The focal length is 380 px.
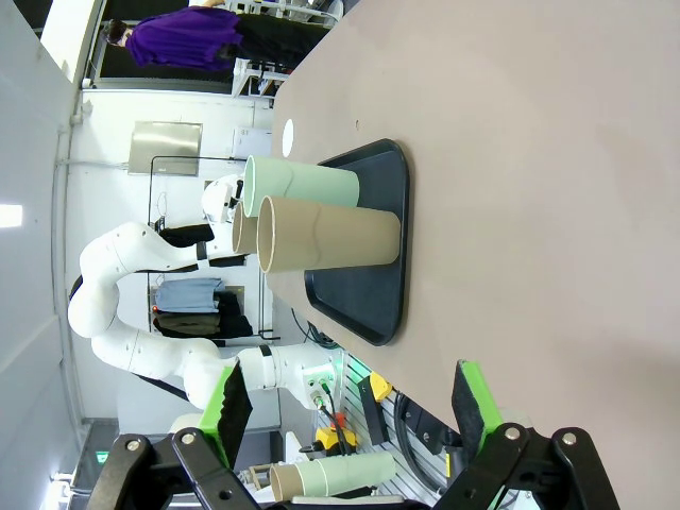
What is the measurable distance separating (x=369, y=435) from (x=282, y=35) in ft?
7.33

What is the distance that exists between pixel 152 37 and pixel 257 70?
114.0 centimetres

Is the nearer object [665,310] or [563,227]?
[665,310]

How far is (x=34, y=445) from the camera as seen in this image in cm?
232.9

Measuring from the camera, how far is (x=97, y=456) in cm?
349.7

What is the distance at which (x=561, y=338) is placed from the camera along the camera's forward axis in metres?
0.25

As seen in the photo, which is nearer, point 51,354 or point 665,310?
point 665,310

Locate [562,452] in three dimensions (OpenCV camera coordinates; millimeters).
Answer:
(63, 53, 90)

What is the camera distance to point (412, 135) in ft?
1.41

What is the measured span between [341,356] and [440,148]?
2.215 feet

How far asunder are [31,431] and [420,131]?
373.6cm

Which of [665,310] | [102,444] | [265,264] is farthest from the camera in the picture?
[102,444]

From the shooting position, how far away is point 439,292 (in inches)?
15.45

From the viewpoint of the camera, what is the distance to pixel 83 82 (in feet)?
10.93

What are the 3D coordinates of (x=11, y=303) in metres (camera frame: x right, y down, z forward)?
(-2.706, 0.277, 2.291)

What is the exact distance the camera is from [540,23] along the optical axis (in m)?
0.25

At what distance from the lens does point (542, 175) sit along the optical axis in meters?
0.27

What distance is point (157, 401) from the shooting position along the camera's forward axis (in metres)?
3.93

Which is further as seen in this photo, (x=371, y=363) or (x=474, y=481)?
(x=371, y=363)

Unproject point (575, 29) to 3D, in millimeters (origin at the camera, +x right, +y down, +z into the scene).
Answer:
(179, -185, 217)

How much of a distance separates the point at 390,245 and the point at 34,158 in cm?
372.3

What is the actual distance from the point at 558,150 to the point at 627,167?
63mm

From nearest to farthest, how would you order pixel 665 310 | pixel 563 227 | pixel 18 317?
1. pixel 665 310
2. pixel 563 227
3. pixel 18 317
